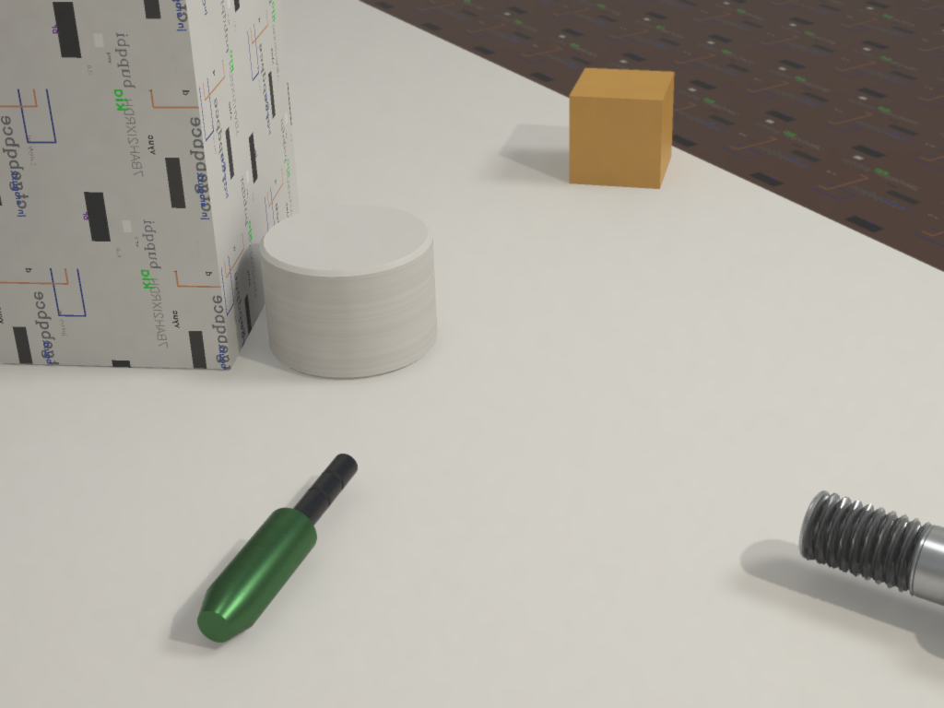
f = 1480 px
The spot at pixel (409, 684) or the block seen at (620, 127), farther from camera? Measured from the camera, the farther of the spot at pixel (409, 684) and the block seen at (620, 127) is the block seen at (620, 127).
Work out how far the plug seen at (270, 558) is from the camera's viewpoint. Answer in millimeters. The plug seen at (270, 558) lies at roughly 318 mm from the camera.
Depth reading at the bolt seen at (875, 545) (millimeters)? The bolt seen at (875, 545) has a depth from the camera of 306 mm.
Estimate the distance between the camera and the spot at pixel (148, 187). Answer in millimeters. By my estimate, the spot at pixel (148, 187) is 391 mm from the camera.
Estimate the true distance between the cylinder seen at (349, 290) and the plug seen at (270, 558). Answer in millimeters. The distance from the cylinder seen at (349, 290) to the plug seen at (270, 558) is 99 mm.
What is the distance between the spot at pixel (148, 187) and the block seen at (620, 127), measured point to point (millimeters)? Straight-line distance, the spot at pixel (148, 187) to the block seen at (620, 127): 191 mm.
